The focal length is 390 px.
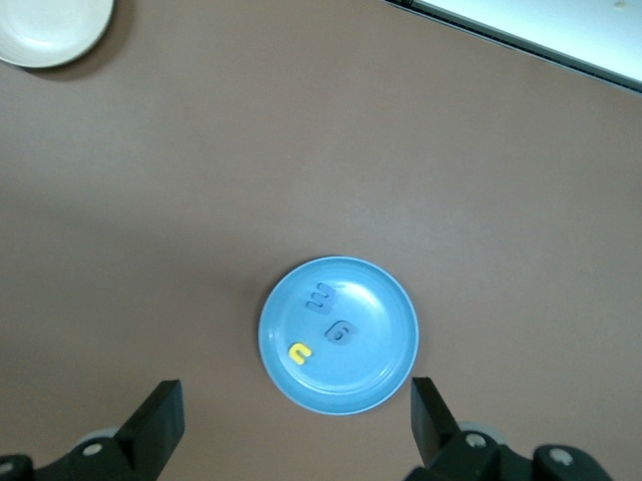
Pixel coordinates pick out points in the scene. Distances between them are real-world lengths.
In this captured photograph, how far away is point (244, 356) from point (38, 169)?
1.202 feet

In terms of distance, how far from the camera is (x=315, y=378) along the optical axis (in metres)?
0.495

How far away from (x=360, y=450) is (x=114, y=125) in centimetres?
53.4

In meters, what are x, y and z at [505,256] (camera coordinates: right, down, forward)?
(0.236, 0.018, 0.501)

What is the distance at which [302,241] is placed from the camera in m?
0.504

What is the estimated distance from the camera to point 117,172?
50.7 cm

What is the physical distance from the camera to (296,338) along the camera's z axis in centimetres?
49.6

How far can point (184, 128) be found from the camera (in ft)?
1.661

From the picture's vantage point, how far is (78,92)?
507 millimetres

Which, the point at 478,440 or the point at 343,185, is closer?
the point at 478,440

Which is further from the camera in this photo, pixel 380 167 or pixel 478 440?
pixel 380 167

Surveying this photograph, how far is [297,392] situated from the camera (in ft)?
1.593

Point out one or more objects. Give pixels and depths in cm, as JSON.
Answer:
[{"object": "blue plate", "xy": [376, 351], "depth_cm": 49.5}]

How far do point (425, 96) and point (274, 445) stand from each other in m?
0.496

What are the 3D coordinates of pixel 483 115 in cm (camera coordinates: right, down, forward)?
(20.8, -16.5, 50.3)

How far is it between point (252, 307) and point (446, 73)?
1.300 ft

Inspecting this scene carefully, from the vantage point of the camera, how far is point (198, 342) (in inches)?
19.88
